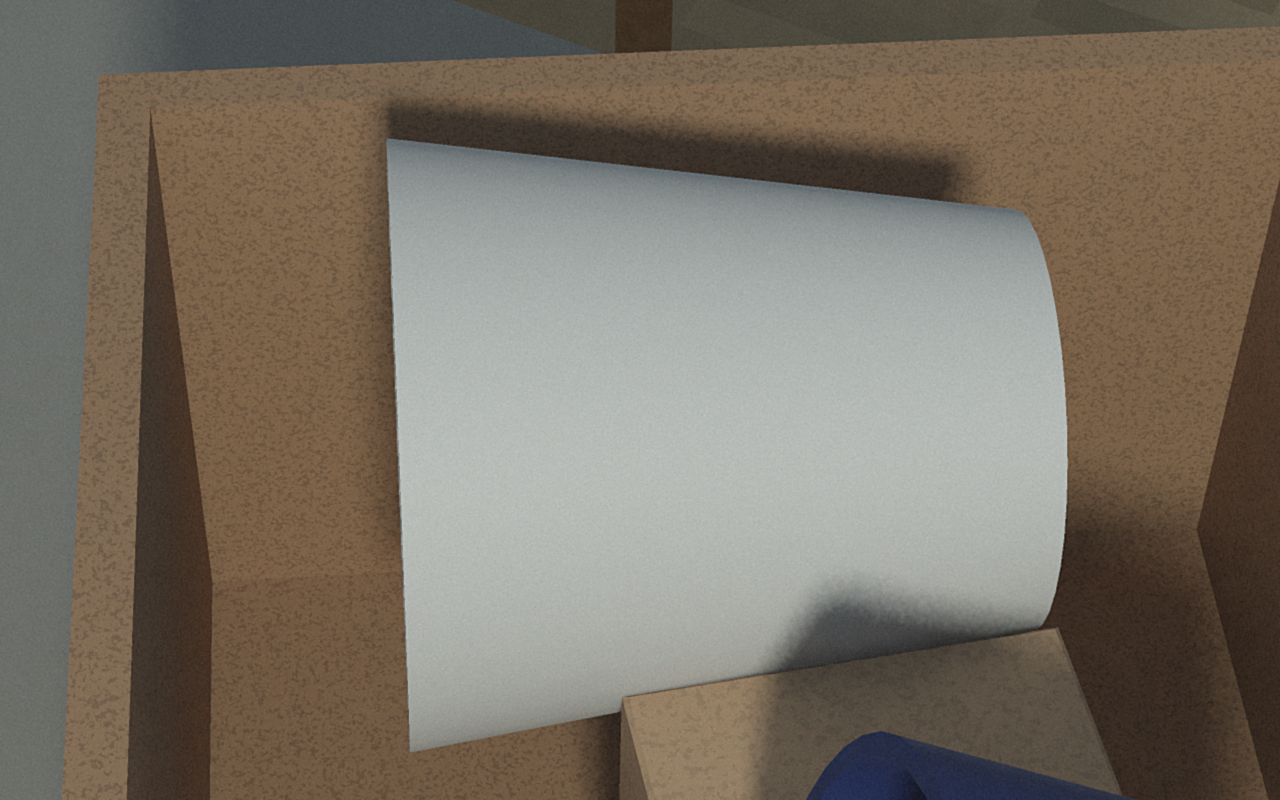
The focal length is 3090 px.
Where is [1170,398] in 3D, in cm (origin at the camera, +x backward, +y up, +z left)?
(-55.2, 0.0, -9.5)

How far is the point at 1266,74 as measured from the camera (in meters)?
0.496

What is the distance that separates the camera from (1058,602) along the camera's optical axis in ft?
1.864

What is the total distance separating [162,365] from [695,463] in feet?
0.351

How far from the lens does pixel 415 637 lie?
0.412 metres

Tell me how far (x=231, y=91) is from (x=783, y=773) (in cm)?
14.3

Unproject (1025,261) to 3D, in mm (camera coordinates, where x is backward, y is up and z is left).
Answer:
(-434, 19, -54)

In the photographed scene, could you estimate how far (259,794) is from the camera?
536mm

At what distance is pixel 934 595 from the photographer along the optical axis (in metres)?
0.430

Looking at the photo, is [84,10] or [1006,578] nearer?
[1006,578]

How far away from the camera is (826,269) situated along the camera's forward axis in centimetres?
42.5

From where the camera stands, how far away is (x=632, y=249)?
421 millimetres

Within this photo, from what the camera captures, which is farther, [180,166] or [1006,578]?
[180,166]

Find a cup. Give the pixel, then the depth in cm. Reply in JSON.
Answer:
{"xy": [705, 431], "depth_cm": 41.3}

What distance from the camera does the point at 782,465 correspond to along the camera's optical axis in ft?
1.365

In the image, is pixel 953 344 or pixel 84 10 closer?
pixel 953 344

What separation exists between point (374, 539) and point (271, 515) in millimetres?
20

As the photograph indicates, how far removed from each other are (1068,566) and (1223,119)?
0.106m
